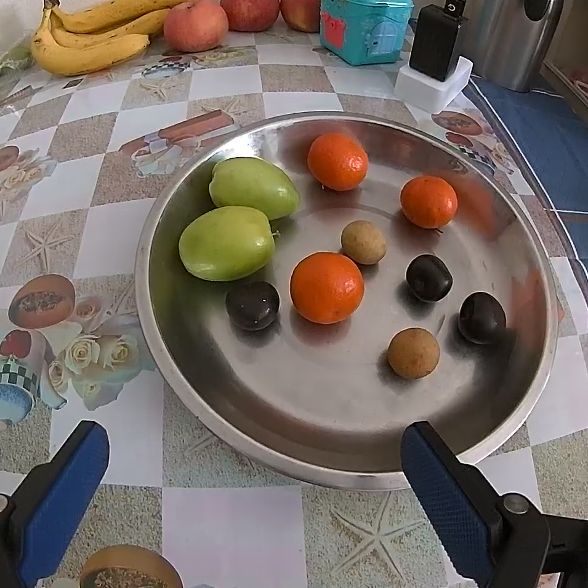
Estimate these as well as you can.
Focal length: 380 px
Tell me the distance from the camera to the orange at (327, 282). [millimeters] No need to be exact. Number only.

172

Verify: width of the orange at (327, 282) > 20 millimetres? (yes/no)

Yes

